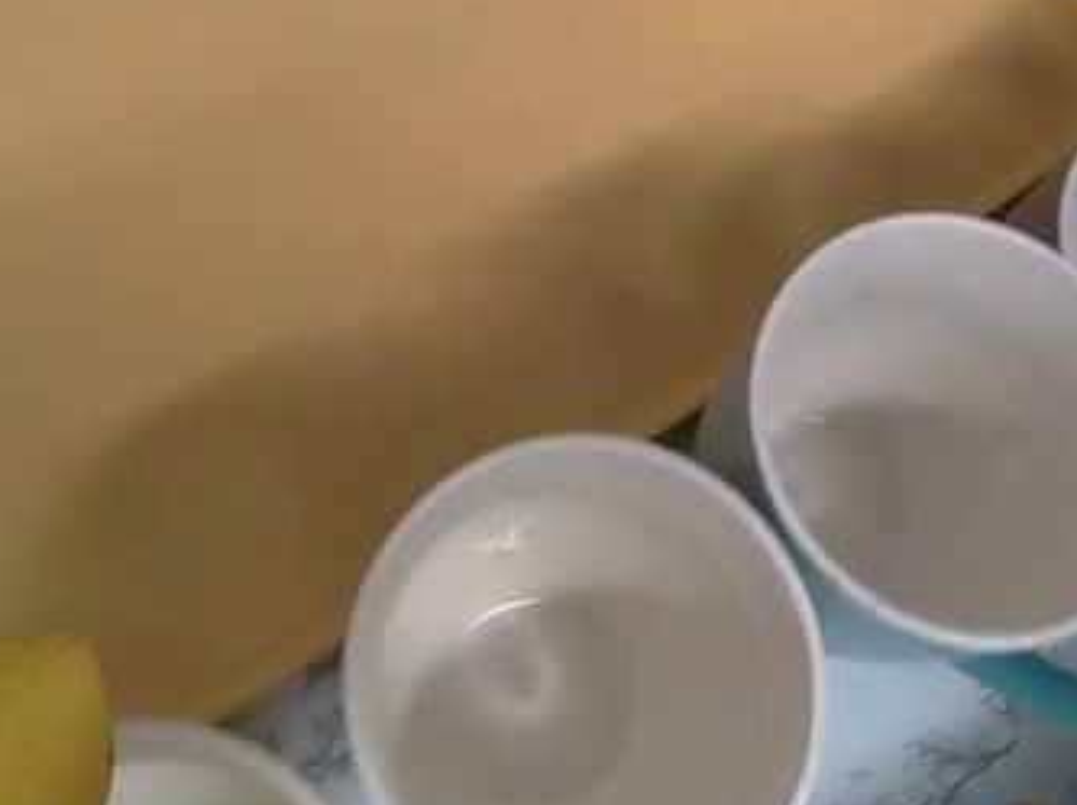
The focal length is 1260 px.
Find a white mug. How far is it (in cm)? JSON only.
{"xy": [583, 667], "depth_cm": 30.0}
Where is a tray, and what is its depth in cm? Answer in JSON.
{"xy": [108, 224], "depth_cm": 33.2}
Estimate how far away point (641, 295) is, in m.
0.344
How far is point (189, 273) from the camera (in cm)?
33.0
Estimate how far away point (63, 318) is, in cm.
32.0
